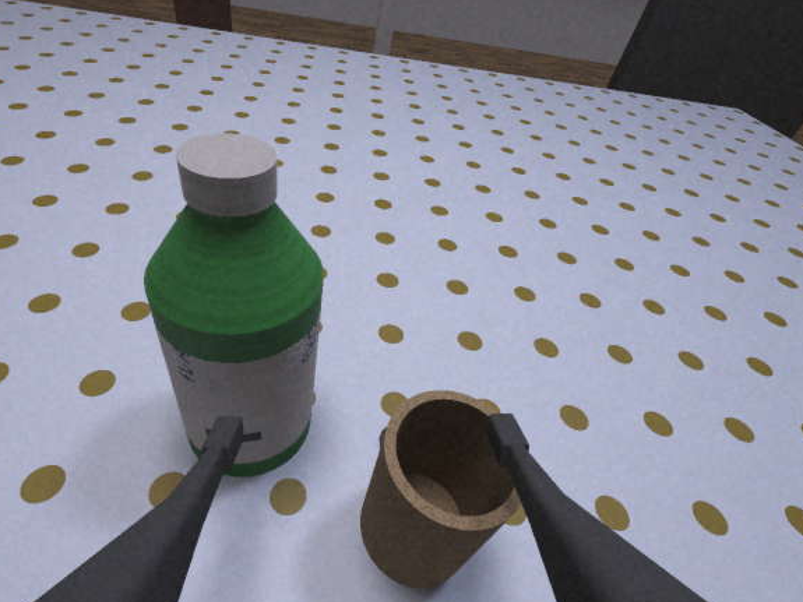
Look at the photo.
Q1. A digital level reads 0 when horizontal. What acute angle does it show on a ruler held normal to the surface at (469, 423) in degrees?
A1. 0

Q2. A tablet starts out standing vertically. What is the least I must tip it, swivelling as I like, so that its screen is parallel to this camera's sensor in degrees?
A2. 42

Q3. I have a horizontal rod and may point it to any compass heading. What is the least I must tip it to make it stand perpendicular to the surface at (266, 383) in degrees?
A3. 0

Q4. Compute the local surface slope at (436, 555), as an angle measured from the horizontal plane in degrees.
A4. 90

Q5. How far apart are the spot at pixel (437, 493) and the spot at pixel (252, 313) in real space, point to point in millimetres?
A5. 140

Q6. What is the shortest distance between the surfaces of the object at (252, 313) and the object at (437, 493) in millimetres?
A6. 42

